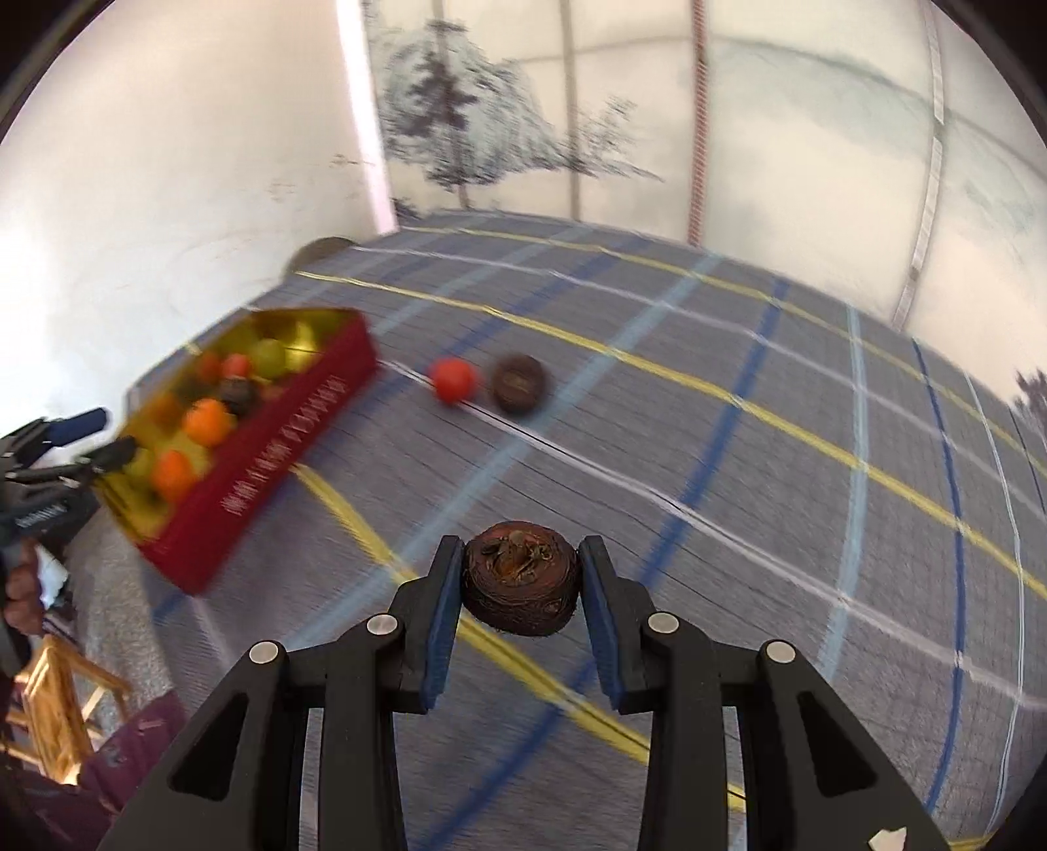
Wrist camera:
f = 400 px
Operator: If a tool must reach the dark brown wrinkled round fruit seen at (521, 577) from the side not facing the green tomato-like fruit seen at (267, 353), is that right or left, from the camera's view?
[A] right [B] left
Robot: A
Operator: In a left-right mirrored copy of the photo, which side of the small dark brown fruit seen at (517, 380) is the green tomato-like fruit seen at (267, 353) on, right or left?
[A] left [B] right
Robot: B
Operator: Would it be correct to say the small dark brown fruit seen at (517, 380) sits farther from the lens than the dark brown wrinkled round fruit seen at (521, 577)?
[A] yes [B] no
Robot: A
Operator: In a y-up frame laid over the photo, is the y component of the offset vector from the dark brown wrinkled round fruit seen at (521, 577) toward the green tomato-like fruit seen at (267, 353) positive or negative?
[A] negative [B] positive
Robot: B
